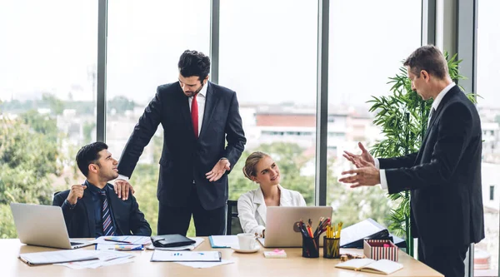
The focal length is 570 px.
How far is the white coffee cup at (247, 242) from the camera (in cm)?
258.0
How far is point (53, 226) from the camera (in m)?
2.613
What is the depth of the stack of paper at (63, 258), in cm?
243.2
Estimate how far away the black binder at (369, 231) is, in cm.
278.5
